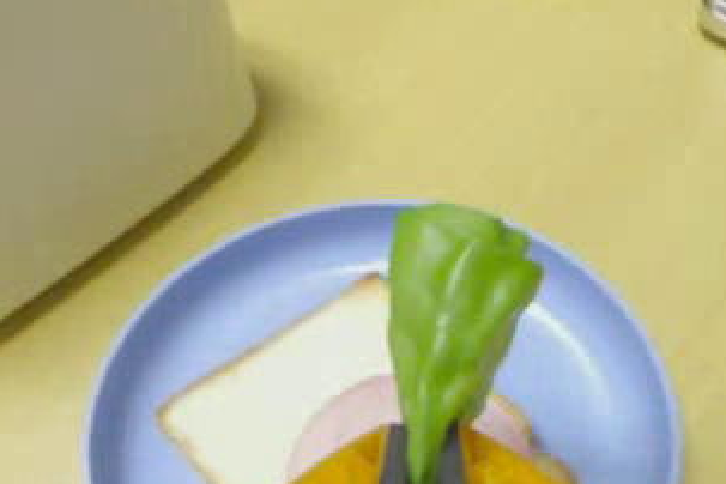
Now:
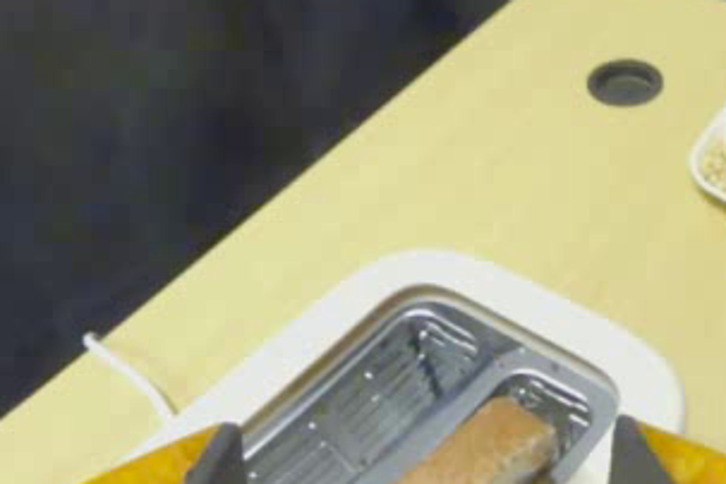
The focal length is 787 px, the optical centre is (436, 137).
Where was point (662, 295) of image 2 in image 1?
out of view
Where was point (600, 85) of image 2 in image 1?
out of view
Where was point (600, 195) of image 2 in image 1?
out of view
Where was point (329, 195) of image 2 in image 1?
out of view
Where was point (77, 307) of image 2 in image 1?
out of view
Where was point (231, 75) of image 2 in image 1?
out of view
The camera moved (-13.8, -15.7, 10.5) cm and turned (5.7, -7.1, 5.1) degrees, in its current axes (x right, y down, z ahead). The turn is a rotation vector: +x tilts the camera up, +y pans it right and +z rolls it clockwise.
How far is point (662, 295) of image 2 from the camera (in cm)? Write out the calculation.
Same point in image 1: out of view, so can't triangulate
Depth: about 40.9 cm
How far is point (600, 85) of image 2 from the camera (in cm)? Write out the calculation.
Same point in image 1: out of view, so can't triangulate
Depth: about 56.7 cm
